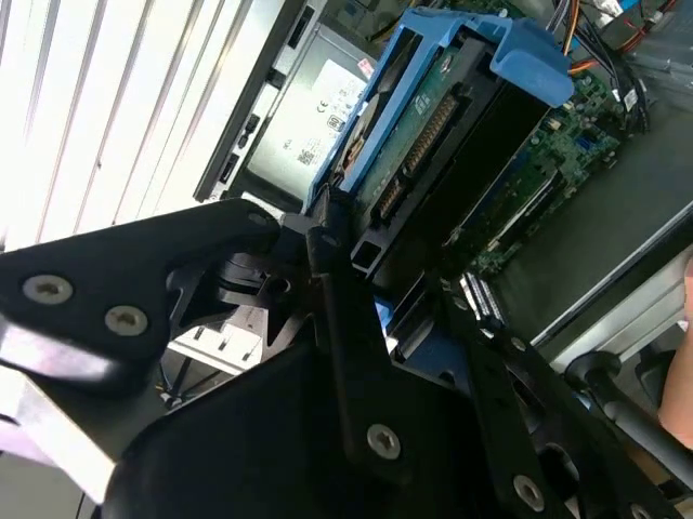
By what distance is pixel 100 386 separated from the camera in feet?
0.21

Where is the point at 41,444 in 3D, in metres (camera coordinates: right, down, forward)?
(-0.047, 0.029, 0.065)

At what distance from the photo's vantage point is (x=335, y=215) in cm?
14.5

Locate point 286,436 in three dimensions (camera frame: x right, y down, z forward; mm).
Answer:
(-9, 27, 66)

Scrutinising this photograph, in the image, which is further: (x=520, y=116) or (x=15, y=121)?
(x=15, y=121)

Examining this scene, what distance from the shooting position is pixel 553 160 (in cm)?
46.9

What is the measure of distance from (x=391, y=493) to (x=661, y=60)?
1.323ft

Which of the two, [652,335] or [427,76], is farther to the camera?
[652,335]

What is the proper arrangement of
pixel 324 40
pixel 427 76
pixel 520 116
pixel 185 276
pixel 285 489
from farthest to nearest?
pixel 324 40 > pixel 427 76 > pixel 520 116 > pixel 185 276 > pixel 285 489

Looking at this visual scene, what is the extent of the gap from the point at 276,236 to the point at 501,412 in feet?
0.22

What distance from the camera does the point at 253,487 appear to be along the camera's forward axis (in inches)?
2.24

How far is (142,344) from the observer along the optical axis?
0.216 feet

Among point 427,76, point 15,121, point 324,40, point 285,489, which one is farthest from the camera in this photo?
point 15,121

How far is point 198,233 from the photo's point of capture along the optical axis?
0.310ft

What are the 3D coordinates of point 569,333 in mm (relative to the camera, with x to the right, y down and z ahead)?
(208, 71, 395)

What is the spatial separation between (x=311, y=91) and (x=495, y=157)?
213 mm

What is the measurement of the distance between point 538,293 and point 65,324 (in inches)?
18.30

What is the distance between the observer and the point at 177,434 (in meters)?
0.06

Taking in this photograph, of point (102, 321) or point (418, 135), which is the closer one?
point (102, 321)

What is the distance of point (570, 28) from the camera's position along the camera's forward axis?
0.36 meters

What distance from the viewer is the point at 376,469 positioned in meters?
0.06

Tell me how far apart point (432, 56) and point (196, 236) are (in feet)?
0.33

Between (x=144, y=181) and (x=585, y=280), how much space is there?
19.27 inches
